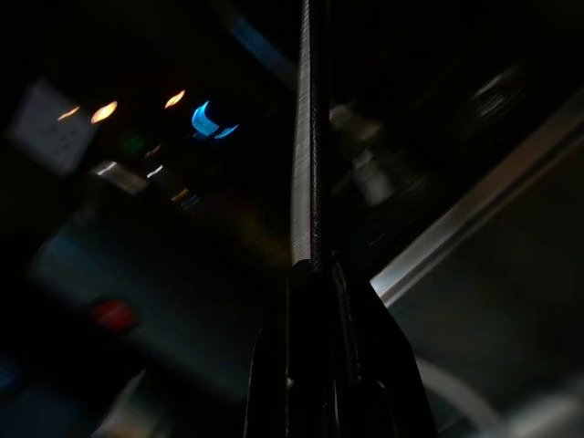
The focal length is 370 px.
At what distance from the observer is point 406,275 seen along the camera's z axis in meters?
0.33

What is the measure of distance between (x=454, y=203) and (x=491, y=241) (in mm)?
43

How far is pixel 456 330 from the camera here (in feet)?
1.08

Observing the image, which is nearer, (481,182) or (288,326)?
(288,326)

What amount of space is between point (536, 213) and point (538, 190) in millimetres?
19

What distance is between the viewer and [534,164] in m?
0.30

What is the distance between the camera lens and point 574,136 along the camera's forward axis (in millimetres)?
282

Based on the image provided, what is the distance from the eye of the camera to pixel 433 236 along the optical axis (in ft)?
1.07

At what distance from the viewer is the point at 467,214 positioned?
0.32m

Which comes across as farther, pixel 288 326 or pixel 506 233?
pixel 506 233

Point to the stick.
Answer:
(307, 137)

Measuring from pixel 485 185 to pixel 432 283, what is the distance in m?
0.10

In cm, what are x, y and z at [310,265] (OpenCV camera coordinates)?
(0.5, 1.4, 9.4)

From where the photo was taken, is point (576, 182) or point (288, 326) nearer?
point (288, 326)

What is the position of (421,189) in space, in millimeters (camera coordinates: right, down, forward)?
(125, -21, 356)

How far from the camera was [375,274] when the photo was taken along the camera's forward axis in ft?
1.19

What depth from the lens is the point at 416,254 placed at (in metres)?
0.33

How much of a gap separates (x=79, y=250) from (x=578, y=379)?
1.512ft
